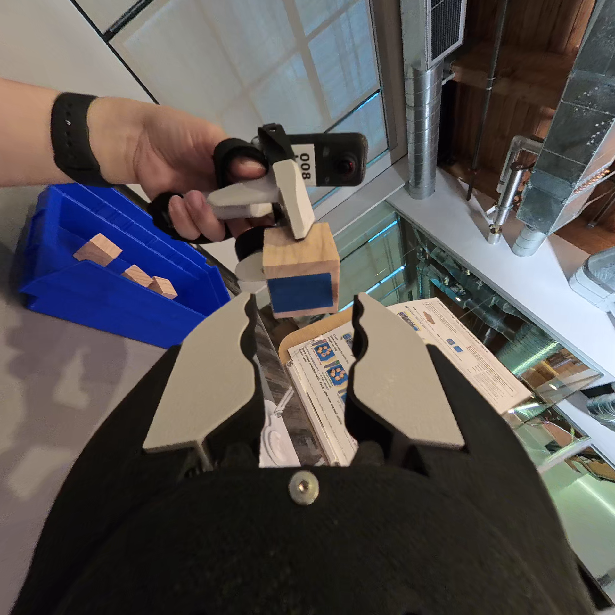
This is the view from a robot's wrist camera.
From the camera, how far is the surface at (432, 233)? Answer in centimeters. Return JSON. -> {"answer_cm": 306.6}
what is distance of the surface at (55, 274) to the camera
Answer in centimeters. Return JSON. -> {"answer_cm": 26.1}
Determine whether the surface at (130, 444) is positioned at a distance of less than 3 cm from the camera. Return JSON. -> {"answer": false}
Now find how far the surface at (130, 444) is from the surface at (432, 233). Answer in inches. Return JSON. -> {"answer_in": 137.6}
